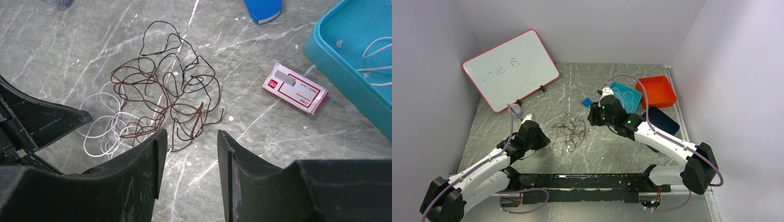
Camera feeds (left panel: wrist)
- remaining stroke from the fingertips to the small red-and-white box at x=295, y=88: 0.102 meters.
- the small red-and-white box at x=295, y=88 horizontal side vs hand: Right.
